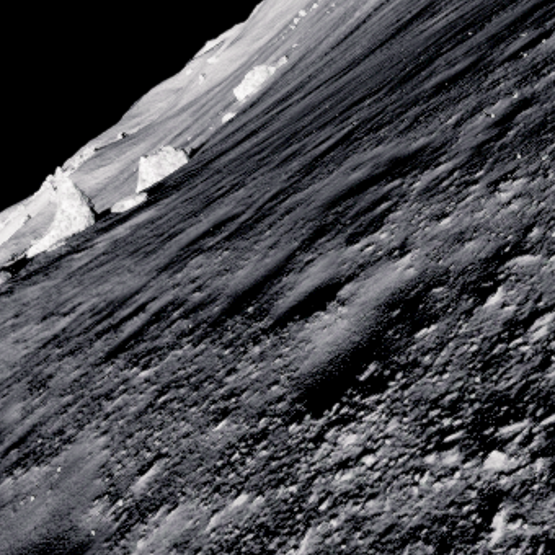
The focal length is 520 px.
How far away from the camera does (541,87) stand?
13.5ft

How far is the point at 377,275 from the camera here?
334 cm

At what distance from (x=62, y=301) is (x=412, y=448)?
11.3 meters

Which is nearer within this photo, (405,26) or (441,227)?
(441,227)

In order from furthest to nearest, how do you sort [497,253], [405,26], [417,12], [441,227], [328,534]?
1. [417,12]
2. [405,26]
3. [441,227]
4. [497,253]
5. [328,534]

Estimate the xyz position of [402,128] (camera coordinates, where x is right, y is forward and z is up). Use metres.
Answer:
(1.51, 6.04, 1.80)

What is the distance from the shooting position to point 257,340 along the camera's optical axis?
3.83m

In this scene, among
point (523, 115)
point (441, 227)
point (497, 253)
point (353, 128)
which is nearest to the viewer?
point (497, 253)

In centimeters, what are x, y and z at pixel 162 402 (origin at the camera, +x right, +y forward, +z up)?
(-83, 410, -93)

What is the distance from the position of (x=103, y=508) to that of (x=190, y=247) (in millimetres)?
5480

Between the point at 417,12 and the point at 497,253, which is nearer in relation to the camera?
the point at 497,253

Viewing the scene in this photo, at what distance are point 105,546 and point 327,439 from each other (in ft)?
4.88

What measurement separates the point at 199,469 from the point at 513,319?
1.86 m

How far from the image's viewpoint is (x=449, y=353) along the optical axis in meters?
2.27

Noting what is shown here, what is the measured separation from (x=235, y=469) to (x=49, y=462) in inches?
105

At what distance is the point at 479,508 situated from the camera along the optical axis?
1619 mm

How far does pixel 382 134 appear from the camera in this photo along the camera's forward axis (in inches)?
247

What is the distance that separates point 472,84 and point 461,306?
13.6 ft

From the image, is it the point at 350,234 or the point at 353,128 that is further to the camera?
the point at 353,128

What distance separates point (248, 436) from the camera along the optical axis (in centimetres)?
289

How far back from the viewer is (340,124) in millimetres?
9270

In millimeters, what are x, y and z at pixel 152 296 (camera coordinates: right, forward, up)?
(-1632, 7337, -234)

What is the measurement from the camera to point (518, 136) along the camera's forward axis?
360 cm
